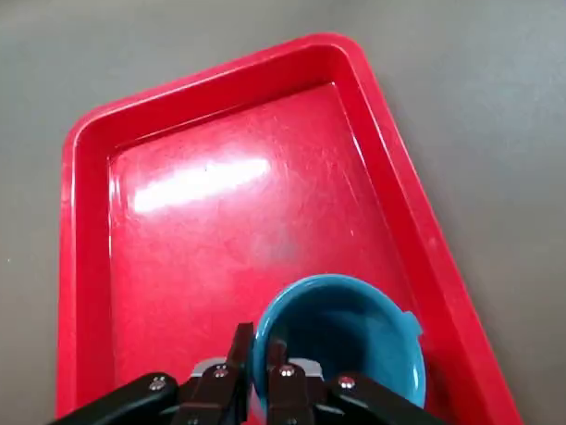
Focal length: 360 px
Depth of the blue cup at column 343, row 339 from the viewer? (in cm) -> I'd say 18.6 cm.
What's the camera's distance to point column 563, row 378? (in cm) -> Point column 563, row 378 sits about 20.3 cm away.
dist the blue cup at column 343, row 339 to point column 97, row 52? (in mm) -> ~389 mm
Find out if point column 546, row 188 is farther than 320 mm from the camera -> nope
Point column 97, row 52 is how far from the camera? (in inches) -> Roughly 15.2 in from the viewpoint.
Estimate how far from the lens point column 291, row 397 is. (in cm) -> 9.4 cm or so.
